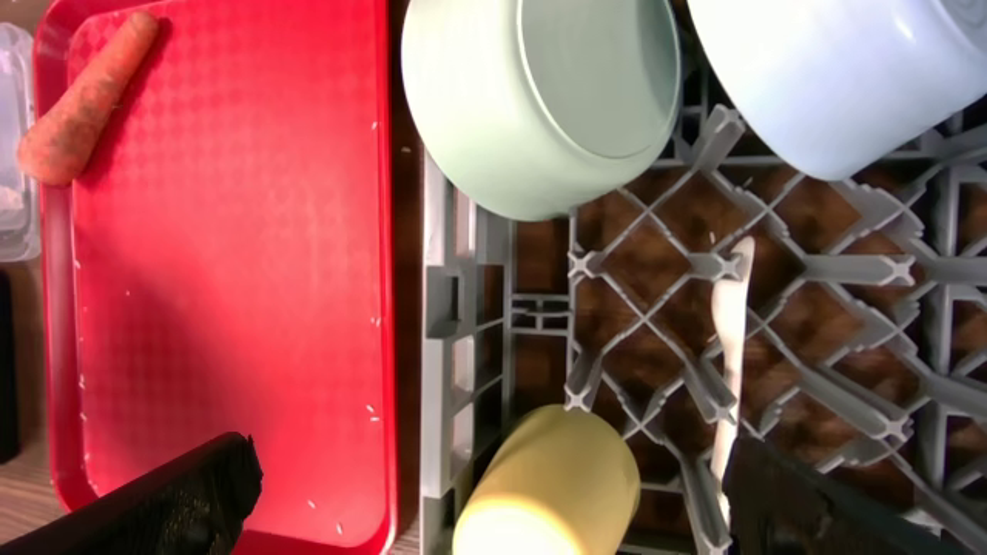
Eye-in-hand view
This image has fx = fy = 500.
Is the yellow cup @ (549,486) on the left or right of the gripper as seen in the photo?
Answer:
Right for the yellow cup @ (549,486).
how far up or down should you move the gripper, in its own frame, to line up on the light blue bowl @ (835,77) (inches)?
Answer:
You'd move 2.5 in up.
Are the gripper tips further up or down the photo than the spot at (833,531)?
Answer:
The gripper tips are further up in the photo.
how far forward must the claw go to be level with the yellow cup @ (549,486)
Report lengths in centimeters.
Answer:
The yellow cup @ (549,486): 7.3 cm.
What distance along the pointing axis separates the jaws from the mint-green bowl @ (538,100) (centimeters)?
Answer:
9.9 cm.
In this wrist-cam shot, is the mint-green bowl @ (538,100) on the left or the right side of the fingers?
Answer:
Right.
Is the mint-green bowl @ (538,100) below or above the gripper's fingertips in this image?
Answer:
In the image, the mint-green bowl @ (538,100) is above the gripper's fingertips.
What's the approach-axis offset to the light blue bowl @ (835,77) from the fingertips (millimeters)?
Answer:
88 mm or so.
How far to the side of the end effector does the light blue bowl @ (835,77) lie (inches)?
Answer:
Maybe 4.0 in to the right.
